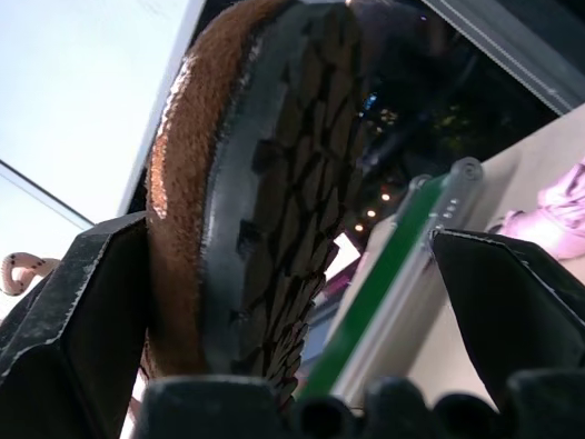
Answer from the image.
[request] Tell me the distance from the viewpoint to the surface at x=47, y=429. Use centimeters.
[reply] ~5.8 centimeters
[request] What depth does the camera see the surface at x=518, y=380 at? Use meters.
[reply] ~0.054 meters
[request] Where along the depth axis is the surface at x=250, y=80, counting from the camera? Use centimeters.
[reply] ~7.3 centimeters
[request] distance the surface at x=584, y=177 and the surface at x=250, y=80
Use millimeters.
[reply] ~377 millimeters
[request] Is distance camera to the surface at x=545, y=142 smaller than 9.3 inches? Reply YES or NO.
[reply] NO
